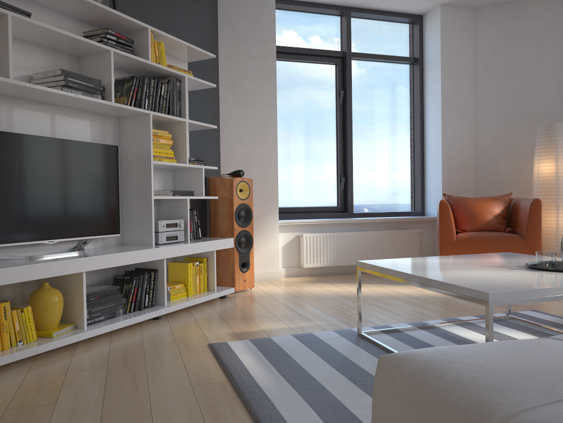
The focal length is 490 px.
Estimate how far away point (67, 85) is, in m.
2.970
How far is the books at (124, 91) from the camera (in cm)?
338.8
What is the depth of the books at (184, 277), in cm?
383.6
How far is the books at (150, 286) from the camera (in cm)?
346.1
